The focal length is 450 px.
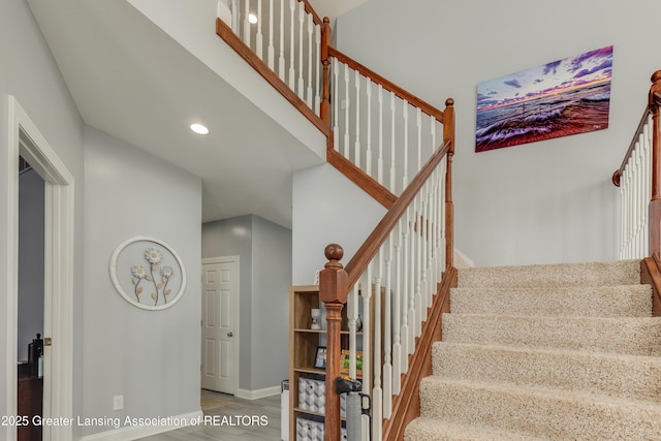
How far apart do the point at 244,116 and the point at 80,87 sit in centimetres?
113

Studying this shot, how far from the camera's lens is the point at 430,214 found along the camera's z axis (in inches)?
103

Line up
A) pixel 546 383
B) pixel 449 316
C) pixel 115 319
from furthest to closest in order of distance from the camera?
pixel 115 319, pixel 449 316, pixel 546 383

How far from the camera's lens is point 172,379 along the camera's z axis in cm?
427

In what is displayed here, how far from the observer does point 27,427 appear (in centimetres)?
313

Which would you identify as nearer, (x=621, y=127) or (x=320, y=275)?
(x=320, y=275)

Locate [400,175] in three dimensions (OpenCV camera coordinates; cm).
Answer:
(66, -43, 430)

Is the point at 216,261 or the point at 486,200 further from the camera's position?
the point at 216,261

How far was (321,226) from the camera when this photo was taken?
12.6ft

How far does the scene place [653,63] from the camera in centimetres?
333

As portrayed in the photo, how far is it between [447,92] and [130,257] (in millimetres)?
3269

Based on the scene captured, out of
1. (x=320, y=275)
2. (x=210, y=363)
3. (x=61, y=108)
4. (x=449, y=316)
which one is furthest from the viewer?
(x=210, y=363)

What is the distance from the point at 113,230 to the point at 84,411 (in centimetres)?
146

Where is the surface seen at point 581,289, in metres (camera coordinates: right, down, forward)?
(1.28, 0.35, 2.31)

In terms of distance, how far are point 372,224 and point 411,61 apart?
1.98 m

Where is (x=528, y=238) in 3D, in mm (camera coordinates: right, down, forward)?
(1619, 144, 3719)

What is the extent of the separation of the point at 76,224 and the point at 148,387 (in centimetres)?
162

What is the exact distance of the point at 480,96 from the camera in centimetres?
406

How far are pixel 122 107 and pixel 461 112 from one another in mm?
2873

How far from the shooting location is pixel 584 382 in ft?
6.34

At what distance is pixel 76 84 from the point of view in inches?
121

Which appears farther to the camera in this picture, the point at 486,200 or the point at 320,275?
the point at 486,200

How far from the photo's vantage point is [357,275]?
1.77 m
